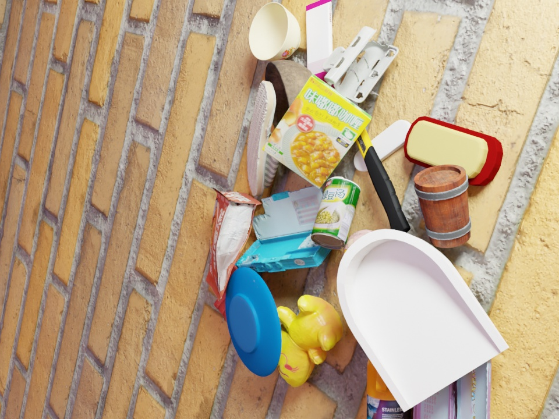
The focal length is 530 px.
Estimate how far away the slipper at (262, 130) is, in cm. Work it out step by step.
Edge pixels: (262, 80), (261, 195)
Physical size across the view ≈ 23.8 cm
Size in pixels = √((262 - 261)² + (195 - 80)²) = 115 px
Distance = focal length × physical size / size in pixels = 530 × 23.8 / 115 = 109.7 cm
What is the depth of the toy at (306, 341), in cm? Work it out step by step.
Edge pixels: (302, 295), (301, 385)
Physical size across the view ≈ 17.5 cm
Size in pixels = √((302 - 301)² + (385 - 295)²) = 90 px
Distance = focal length × physical size / size in pixels = 530 × 17.5 / 90 = 103.1 cm
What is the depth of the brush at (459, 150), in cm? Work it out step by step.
Edge pixels: (406, 135), (500, 166)
Physical size across the view ≈ 16.3 cm
Size in pixels = √((500 - 406)² + (166 - 135)²) = 99 px
Distance = focal length × physical size / size in pixels = 530 × 16.3 / 99 = 87.3 cm
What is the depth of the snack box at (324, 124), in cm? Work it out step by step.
Edge pixels: (342, 96), (291, 170)
Physical size across the view ≈ 16.5 cm
Size in pixels = √((342 - 291)² + (170 - 96)²) = 90 px
Distance = focal length × physical size / size in pixels = 530 × 16.5 / 90 = 97.2 cm
